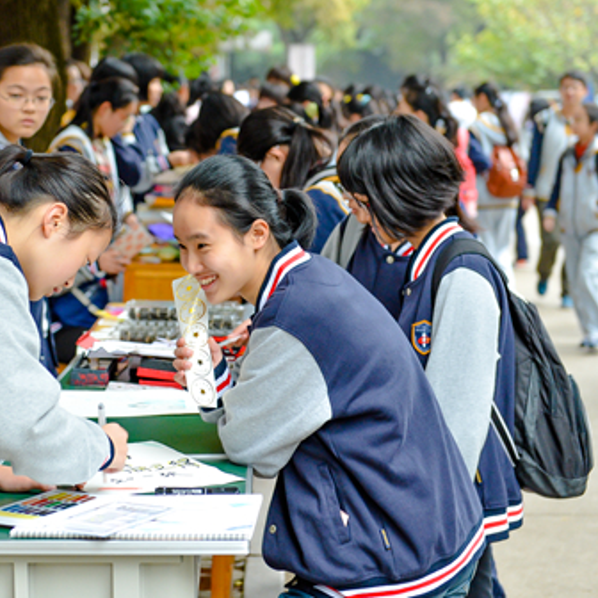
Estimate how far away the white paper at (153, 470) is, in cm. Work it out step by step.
Endpoints: (87, 481), (242, 480)
Real size ~ 35.8 cm
Size in the image = sqrt((242 - 87)**2 + (481 - 480)**2) = 155 px
Focal length ~ 1050 px
Depth = focal length * real size / size in the image = 1050 * 35.8 / 155 = 242.5 cm
